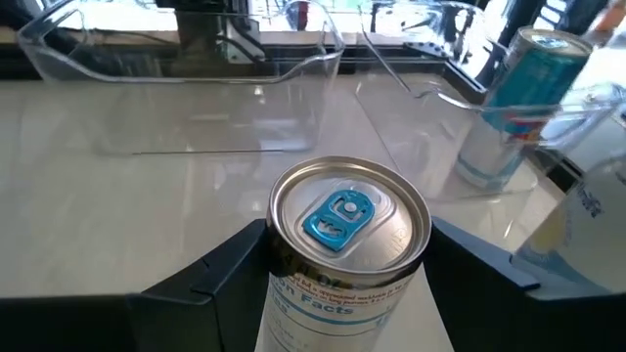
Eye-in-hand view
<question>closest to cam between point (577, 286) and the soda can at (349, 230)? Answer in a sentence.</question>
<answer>Comparing how far point (577, 286) and the soda can at (349, 230) are from the camera, the nearer is point (577, 286).</answer>
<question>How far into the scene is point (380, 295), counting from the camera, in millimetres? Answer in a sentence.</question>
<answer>The distance between the lens and point (380, 295) is 86 millimetres.</answer>
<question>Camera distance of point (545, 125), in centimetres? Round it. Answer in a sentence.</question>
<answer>Relative to the camera, point (545, 125) sits at a depth of 26 centimetres.</answer>
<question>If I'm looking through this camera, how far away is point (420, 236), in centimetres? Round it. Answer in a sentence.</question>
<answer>Along the camera's viewing axis, point (420, 236) is 9 centimetres out.</answer>
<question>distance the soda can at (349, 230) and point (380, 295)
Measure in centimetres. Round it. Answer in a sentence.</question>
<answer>The distance from the soda can at (349, 230) to point (380, 295) is 2 centimetres.</answer>
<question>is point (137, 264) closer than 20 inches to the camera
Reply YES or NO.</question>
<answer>YES</answer>
